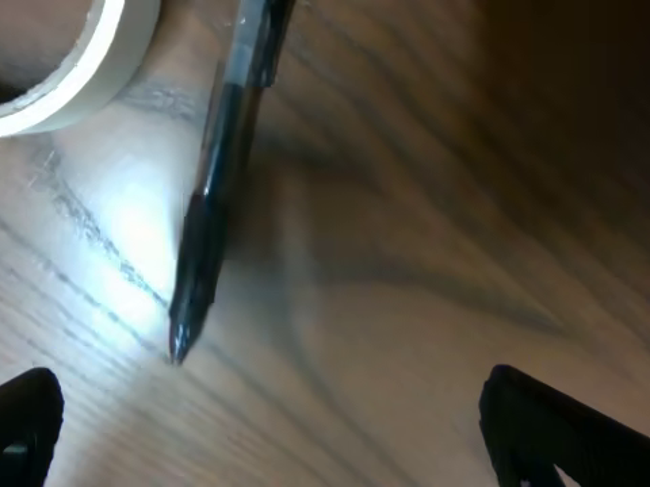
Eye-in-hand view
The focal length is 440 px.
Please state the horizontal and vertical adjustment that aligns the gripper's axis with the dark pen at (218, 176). left by 14 millimetres, up by 35 millimetres
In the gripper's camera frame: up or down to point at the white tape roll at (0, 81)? up
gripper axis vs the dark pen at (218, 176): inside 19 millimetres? no
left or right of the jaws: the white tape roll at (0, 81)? left
